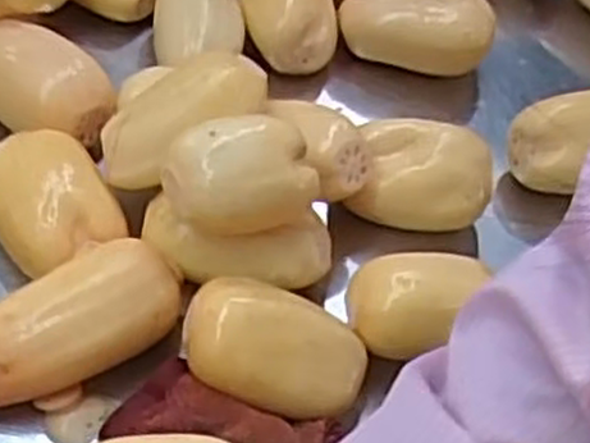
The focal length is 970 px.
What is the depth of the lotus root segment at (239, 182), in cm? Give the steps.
Edge pixels: (160, 180), (319, 180)
Real span ≈ 10.6 cm
Span in pixels = 319 - 160 = 159 px
Depth = focal length · real span / span in pixels = 970 · 10.6 / 159 = 64.7 cm
